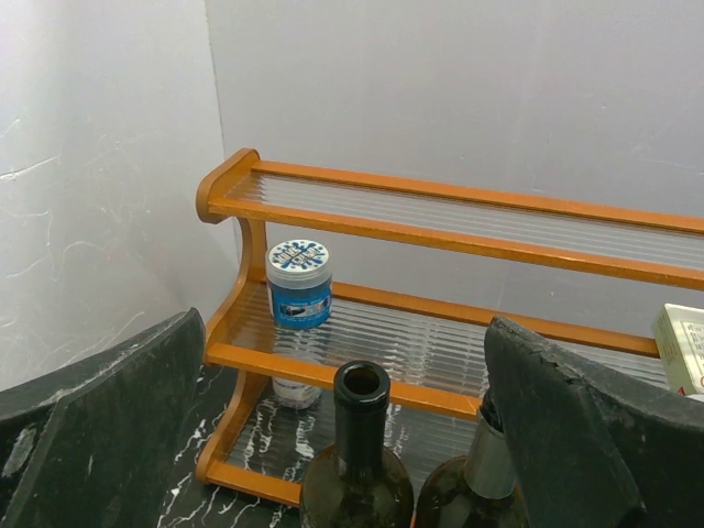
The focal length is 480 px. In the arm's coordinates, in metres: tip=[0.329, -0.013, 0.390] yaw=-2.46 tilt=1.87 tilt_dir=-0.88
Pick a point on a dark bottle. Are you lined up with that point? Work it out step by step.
Dark bottle: pixel (358, 494)
Spot straight below the gripper: (335, 444)
Offset right in the picture: about 0.014 m
Offset up in the picture: about 0.043 m, after correcting for the viewing angle (in raw pixels, the point is below the landing spot)
Picture right, in the arm's axes = (cos(yaw), sin(yaw)) = (cos(-2.46), sin(-2.46)) = (-0.777, -0.630)
Picture up, in the arm's axes = (-sin(yaw), cos(yaw)) = (0.630, -0.777)
Move = offset right * picture right + offset up * picture up = 0.014 * (-0.777, -0.630) + 0.043 * (0.630, -0.777) = (0.016, -0.042) m
Target = tip + move = (0.329, -0.013) + (0.016, -0.042) = (0.345, -0.055) m
Distance to move = sqrt(0.016^2 + (-0.042)^2) = 0.045 m
Lined up (within 0.02 m)? 0.045 >= 0.02, so no
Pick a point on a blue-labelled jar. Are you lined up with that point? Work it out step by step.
Blue-labelled jar: pixel (299, 257)
Spot straight below the gripper: (335, 444)
Offset right in the picture: about -0.038 m
Offset up in the picture: about 0.273 m
Picture right, in the arm's axes = (cos(yaw), sin(yaw)) = (cos(-2.46), sin(-2.46)) = (-0.777, -0.630)
Picture up, in the arm's axes = (-sin(yaw), cos(yaw)) = (0.630, -0.777)
Move = offset right * picture right + offset up * picture up = -0.038 * (-0.777, -0.630) + 0.273 * (0.630, -0.777) = (0.202, -0.188) m
Target = tip + move = (0.329, -0.013) + (0.202, -0.188) = (0.531, -0.201) m
Distance to move = sqrt(0.202^2 + (-0.188)^2) = 0.276 m
Lined up (within 0.02 m)? 0.276 >= 0.02, so no
